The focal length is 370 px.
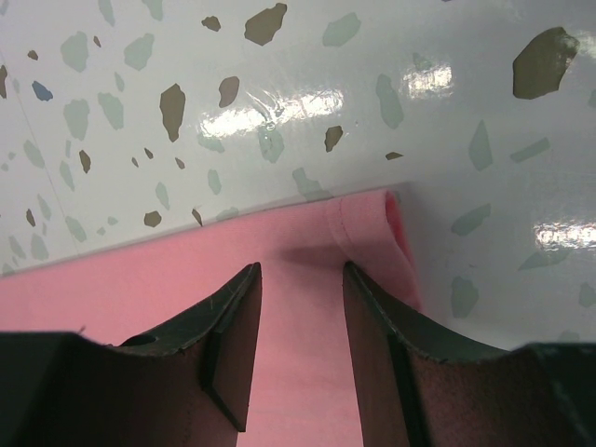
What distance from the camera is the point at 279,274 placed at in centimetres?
16.7

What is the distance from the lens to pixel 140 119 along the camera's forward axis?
173 millimetres

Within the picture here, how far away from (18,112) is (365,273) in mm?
219

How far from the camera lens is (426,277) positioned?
13.9 cm

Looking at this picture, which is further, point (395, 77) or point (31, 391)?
point (395, 77)

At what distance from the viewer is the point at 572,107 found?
0.338 feet

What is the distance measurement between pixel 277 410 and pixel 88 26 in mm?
214

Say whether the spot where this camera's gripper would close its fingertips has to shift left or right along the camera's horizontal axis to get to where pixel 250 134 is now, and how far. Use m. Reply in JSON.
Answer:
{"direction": "left", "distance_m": 0.021}

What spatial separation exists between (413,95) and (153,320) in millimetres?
191

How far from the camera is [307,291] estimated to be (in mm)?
164

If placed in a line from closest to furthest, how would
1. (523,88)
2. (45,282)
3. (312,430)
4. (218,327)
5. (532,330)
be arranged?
(218,327) → (523,88) → (532,330) → (312,430) → (45,282)

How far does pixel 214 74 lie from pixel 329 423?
0.175m

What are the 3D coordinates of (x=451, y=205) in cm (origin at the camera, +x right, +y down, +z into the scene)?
(5.0, -0.8, 12.6)

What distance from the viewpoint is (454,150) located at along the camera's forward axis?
12.0cm

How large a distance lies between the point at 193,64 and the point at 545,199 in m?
0.140

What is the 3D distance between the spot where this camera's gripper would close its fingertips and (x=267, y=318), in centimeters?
4.4

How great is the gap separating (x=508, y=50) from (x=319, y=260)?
97 millimetres

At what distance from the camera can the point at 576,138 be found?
0.344 ft

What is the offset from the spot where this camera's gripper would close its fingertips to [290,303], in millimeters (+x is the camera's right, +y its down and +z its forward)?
(-6, 16, 21)

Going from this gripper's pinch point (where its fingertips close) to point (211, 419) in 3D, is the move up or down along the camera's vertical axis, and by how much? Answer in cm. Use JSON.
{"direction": "down", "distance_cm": 2.2}

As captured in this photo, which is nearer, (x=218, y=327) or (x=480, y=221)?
(x=218, y=327)

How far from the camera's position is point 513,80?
0.107 meters

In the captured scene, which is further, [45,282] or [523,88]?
[45,282]

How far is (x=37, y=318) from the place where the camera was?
28.6 cm

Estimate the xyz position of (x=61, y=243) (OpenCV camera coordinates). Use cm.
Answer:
(-16.0, 0.9, 23.8)

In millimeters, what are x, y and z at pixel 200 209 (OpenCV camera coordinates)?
(-50, -9, 176)

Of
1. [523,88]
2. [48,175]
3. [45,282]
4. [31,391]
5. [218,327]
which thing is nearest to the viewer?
[31,391]
